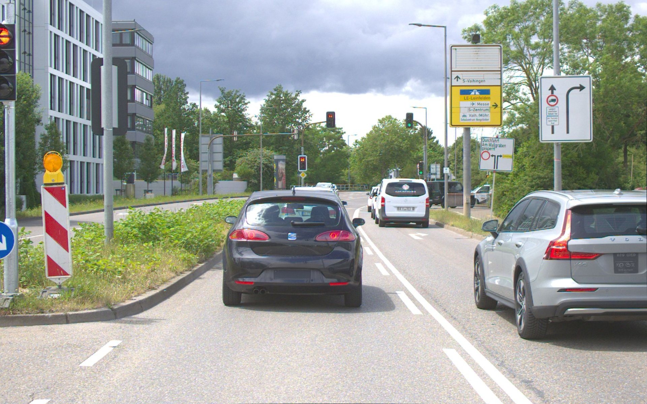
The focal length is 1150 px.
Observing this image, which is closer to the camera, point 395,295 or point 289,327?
point 289,327

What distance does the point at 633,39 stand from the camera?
207 ft

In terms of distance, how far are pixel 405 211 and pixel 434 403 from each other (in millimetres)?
34718

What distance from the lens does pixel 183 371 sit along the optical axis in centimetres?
936

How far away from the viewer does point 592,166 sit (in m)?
65.9

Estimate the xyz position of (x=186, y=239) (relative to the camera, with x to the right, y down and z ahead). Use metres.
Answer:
(-2.37, 0.72, 20.24)

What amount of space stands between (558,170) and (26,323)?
54.3 meters

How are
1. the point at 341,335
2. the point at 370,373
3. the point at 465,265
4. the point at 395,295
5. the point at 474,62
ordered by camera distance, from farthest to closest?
the point at 474,62 > the point at 465,265 > the point at 395,295 > the point at 341,335 > the point at 370,373

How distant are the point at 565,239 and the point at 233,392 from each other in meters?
3.81

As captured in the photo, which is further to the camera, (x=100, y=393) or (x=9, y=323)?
(x=9, y=323)

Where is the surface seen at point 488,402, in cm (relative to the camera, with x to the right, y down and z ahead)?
(119, 145, 822)

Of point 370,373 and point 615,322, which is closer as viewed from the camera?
point 370,373

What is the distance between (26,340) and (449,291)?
727 cm

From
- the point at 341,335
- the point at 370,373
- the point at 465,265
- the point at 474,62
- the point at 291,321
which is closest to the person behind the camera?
the point at 370,373

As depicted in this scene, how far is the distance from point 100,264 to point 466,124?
35.9 m

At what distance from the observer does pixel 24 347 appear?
10.7 m

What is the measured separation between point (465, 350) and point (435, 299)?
490cm

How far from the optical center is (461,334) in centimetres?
1199

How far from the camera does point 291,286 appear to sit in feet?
43.8

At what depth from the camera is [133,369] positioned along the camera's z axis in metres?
9.52

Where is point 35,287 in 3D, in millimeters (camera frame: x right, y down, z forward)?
(-3570, 1105, 14417)

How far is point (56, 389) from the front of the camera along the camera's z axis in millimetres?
8583

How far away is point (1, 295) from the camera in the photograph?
43.5ft
